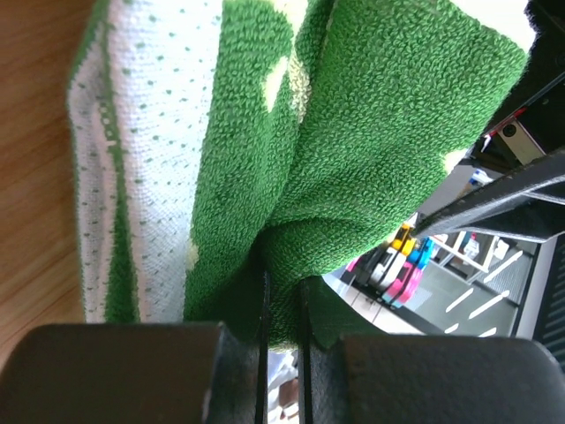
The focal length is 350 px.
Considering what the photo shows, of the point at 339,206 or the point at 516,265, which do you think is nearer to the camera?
the point at 339,206

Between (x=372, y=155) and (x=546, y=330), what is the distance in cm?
472.9

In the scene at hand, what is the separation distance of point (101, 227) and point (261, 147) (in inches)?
1.52

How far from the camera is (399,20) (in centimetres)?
7.5

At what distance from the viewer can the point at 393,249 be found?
15.056 feet

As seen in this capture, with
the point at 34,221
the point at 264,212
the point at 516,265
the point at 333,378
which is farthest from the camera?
the point at 516,265

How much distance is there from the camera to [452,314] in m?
4.16

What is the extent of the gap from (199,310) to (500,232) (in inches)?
4.74

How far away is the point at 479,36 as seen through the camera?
0.08m

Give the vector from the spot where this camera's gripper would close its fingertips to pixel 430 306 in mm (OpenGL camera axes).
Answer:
(1761, -1114, -4100)

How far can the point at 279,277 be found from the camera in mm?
107

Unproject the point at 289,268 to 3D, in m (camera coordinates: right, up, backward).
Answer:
(0.000, -0.017, -0.106)

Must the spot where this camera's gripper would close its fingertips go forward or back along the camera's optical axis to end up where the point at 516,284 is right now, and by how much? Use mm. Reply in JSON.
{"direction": "forward", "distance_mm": 3932}

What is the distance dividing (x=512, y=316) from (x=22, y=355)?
16.078ft

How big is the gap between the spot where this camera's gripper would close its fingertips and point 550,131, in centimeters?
13.8

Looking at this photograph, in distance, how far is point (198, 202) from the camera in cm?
7.6

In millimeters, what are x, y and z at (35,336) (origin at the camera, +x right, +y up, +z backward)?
(-25, -12, -33)

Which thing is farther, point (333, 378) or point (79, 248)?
point (79, 248)

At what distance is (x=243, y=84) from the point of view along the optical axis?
0.07m

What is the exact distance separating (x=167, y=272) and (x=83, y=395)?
44 millimetres

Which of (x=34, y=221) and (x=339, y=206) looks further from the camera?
(x=339, y=206)

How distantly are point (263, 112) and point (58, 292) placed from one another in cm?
6.0

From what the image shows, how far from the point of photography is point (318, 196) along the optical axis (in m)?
0.10

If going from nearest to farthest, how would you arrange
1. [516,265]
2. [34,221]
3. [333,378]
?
[333,378] → [34,221] → [516,265]

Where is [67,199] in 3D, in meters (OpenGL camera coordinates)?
(-0.042, 0.003, -0.065)

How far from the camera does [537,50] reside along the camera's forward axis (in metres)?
0.14

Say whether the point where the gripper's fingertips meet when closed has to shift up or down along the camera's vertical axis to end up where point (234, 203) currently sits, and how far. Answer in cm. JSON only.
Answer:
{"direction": "up", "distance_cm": 2.3}
